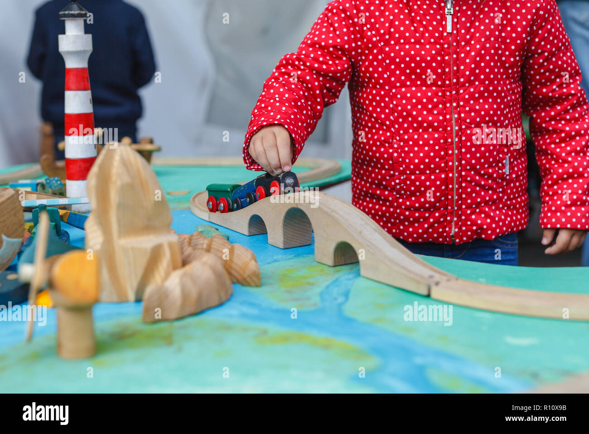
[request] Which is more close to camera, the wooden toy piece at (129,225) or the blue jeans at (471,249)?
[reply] the wooden toy piece
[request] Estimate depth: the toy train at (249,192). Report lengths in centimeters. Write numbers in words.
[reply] one hundred thirty-seven centimetres
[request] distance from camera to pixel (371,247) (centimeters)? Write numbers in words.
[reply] one hundred fourteen centimetres
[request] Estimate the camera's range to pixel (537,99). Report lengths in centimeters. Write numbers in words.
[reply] one hundred forty-nine centimetres
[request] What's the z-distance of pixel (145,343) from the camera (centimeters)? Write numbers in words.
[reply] ninety-eight centimetres
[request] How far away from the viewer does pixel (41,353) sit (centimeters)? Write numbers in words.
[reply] ninety-seven centimetres
